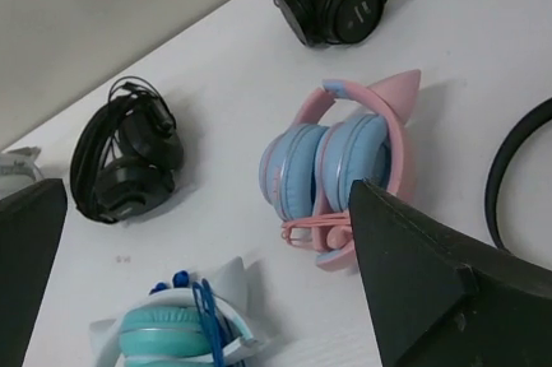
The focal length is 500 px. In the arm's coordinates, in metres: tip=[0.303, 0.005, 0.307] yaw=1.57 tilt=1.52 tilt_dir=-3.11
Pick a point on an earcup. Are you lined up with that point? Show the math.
Earcup: pixel (287, 162)
Going straight down, the gripper lands at: (457, 362)
Offset right in the image ≈ -0.077 m
Offset up in the image ≈ 0.150 m
Image right, in the arm's axes = (cos(yaw), sin(yaw)) = (cos(1.57), sin(1.57)) = (0.001, 1.000)
Image up, in the arm's axes = (-sin(yaw), cos(yaw)) = (-1.000, 0.001)
Move = offset right × image right + offset up × image up = -0.077 × (0.001, 1.000) + 0.150 × (-1.000, 0.001) = (-0.150, -0.077) m
Goal = tip + move = (0.303, 0.005) + (-0.150, -0.077) = (0.153, -0.072) m
Distance to move = √((-0.150)² + (-0.077)²) = 0.169 m
Lined up (within 0.02 m)? 0.169 ≥ 0.02, so no
